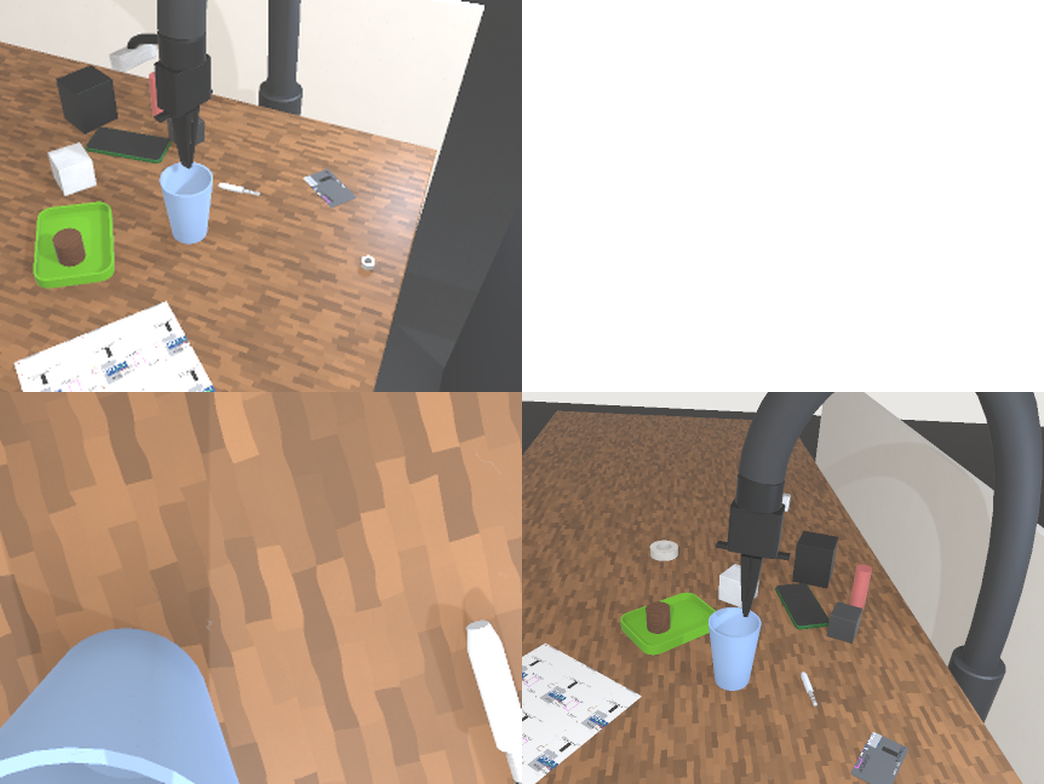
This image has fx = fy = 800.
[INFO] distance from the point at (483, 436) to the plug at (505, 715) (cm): 9
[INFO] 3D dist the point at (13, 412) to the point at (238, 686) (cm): 11
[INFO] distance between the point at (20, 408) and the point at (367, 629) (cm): 13
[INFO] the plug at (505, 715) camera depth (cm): 26
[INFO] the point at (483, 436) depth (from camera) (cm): 25
